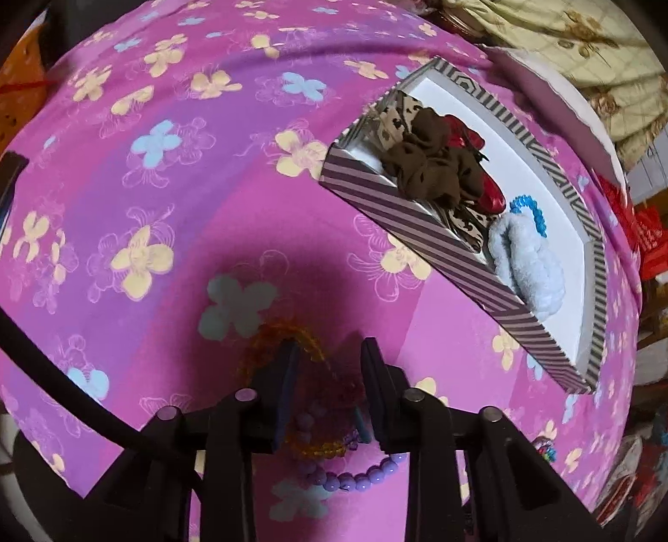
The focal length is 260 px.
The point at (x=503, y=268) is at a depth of 0.159 m.
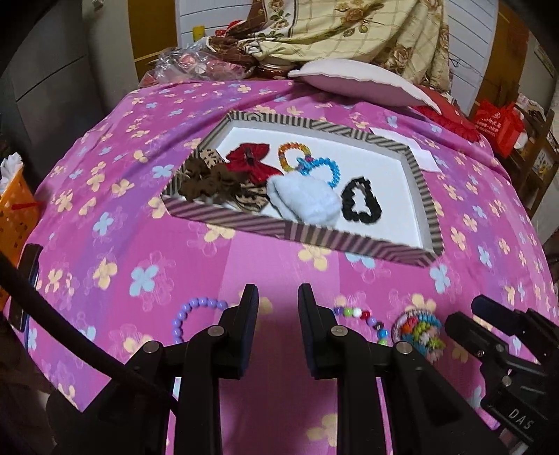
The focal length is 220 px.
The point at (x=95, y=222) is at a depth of 0.232 m.
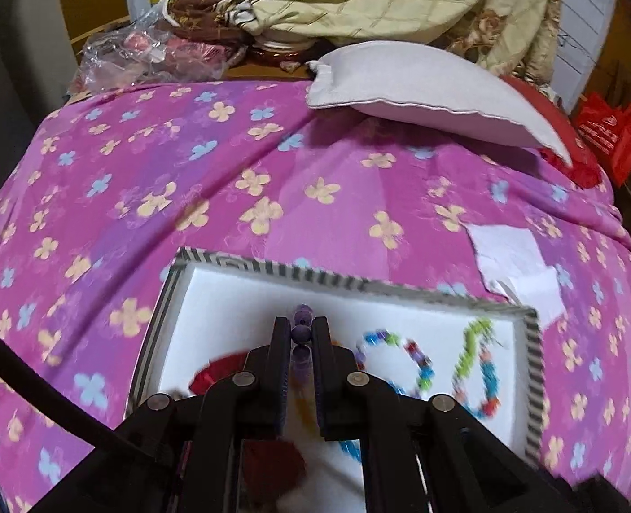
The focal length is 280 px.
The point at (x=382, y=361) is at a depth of 0.206 m.
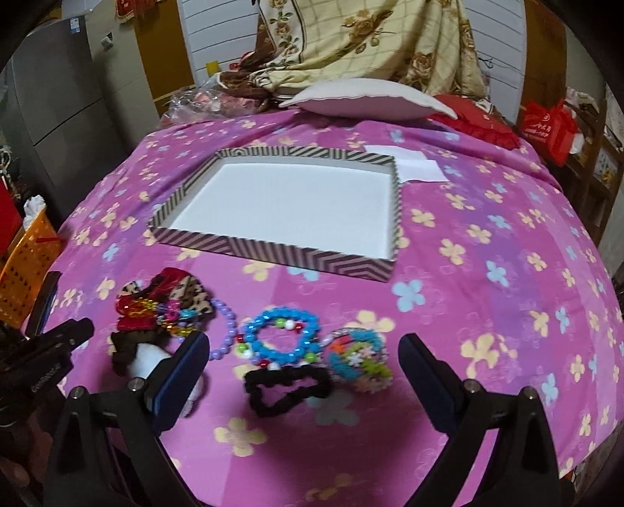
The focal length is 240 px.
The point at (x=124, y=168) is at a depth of 0.562 m.
